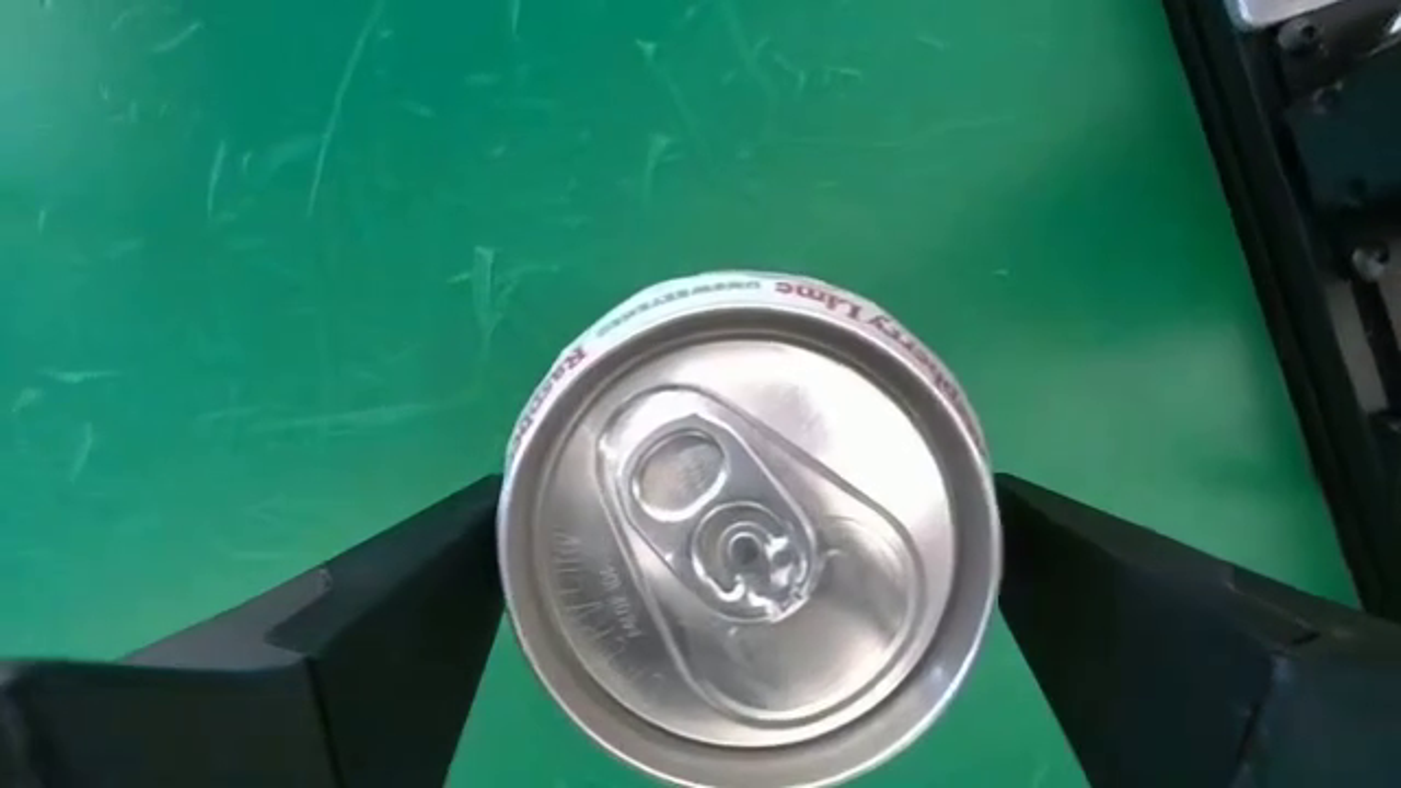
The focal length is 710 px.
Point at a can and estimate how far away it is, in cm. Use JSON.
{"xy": [751, 532], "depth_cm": 9.0}
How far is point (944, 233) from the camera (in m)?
0.201
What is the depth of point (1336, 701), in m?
0.054
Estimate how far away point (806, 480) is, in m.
0.089
